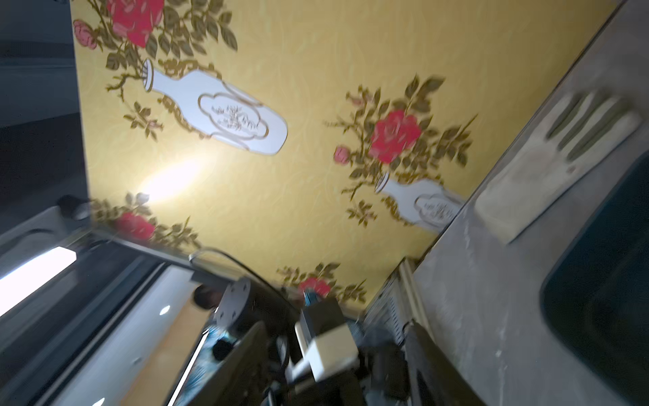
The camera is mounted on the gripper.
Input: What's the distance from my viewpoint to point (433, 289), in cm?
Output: It's about 53.2 centimeters away.
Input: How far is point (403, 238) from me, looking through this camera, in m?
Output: 0.692 meters, roughly.
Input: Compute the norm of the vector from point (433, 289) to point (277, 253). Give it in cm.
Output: ~48.1 centimeters
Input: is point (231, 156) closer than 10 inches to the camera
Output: No.
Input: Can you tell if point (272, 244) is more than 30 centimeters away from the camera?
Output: Yes.
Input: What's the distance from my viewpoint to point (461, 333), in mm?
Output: Roughly 427 millimeters from the viewpoint.
